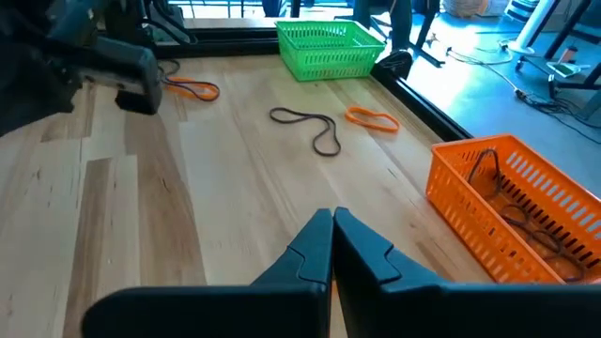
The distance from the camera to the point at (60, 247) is 9 inches.
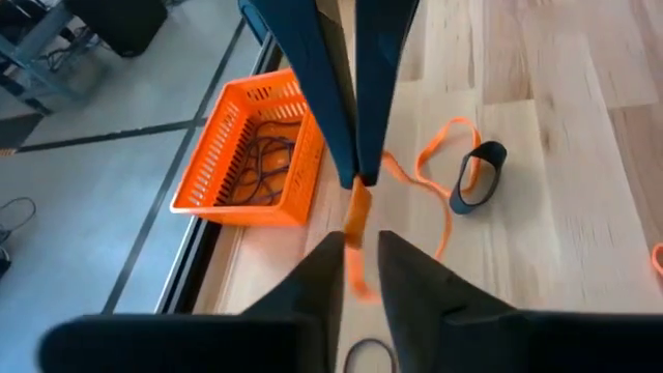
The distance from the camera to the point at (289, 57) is 4 inches.
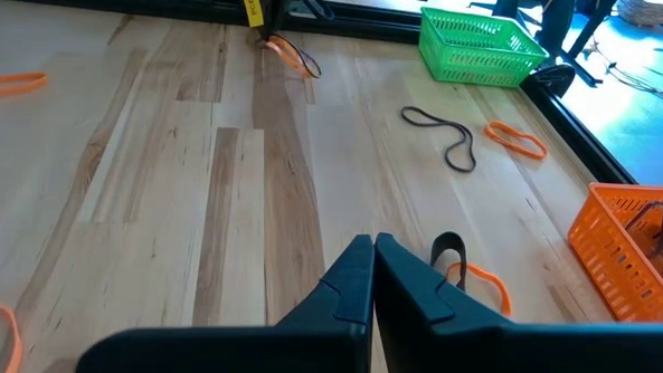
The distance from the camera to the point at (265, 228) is 11 inches.
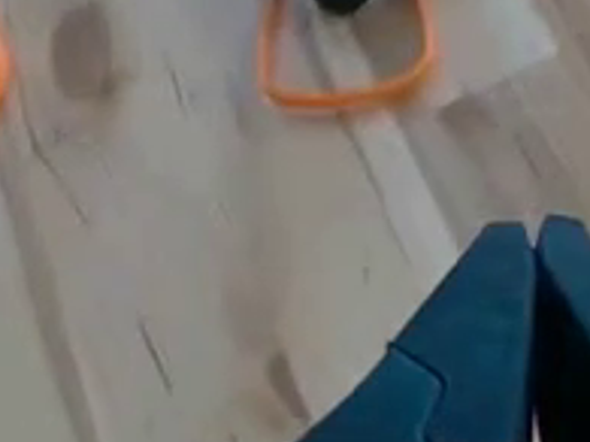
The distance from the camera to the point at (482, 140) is 9 inches.
